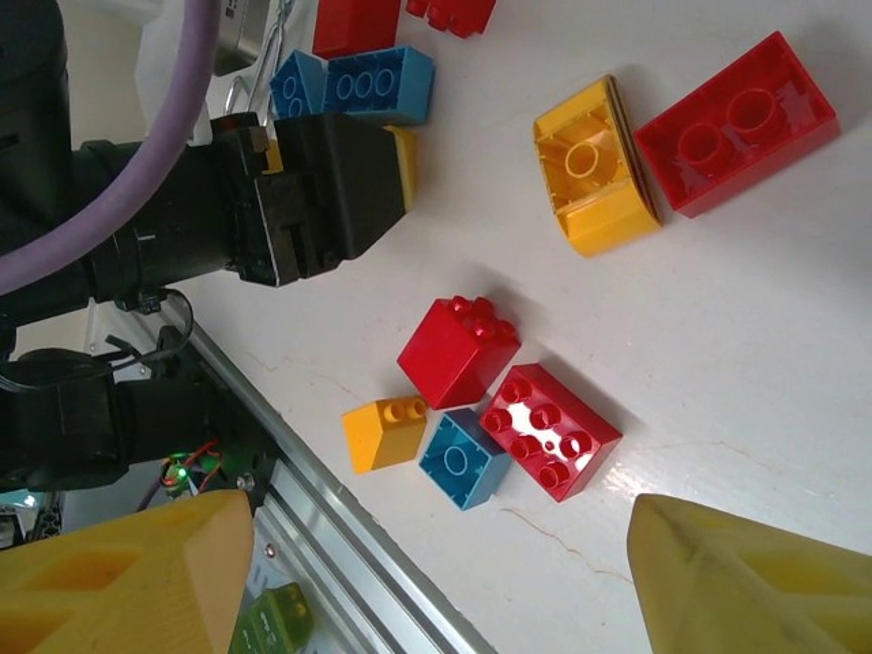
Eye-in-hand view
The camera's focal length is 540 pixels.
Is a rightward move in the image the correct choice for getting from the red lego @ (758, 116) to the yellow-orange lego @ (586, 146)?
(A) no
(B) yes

A

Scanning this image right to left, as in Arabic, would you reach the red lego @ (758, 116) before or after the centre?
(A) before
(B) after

A

